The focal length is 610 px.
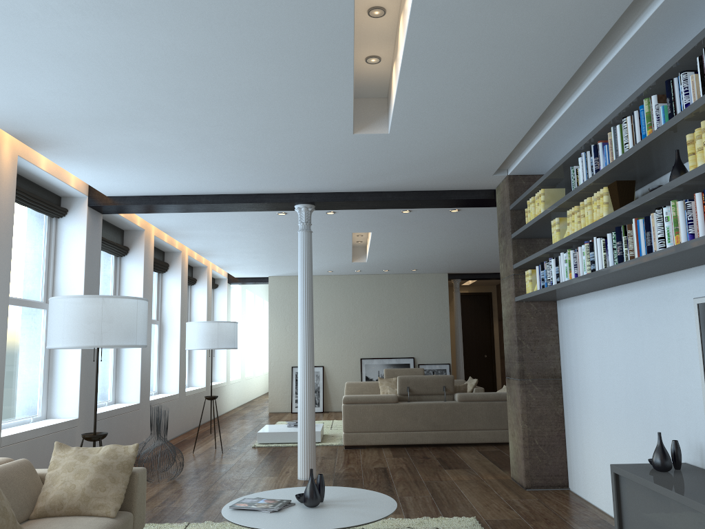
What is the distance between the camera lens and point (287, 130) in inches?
186

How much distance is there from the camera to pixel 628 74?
12.6 feet

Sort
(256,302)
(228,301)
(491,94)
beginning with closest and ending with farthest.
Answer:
(491,94) < (228,301) < (256,302)

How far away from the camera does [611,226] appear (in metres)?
3.92

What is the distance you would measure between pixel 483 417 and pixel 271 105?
220 inches

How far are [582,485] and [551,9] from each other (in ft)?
13.2

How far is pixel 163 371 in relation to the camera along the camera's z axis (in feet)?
32.6

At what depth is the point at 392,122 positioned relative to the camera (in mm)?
4587

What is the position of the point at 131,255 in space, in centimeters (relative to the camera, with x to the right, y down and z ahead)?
(-301, -13, 833)

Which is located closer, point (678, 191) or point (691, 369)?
point (678, 191)

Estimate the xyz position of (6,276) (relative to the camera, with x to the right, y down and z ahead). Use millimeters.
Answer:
(-2819, 98, 4975)

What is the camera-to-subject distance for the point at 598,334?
4.90m

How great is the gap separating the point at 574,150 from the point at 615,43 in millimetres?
849

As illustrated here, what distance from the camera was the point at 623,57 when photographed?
143 inches

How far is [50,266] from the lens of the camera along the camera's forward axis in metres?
6.41

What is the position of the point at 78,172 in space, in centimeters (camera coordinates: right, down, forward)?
(-255, -86, 569)

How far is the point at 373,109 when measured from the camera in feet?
15.9

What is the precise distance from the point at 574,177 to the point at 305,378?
3.43 m

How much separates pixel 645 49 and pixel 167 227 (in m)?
6.35

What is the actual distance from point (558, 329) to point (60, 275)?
5.11m

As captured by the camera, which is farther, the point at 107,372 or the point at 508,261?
the point at 107,372

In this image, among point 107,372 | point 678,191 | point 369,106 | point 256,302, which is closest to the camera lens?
point 678,191

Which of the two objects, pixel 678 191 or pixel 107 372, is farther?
pixel 107 372
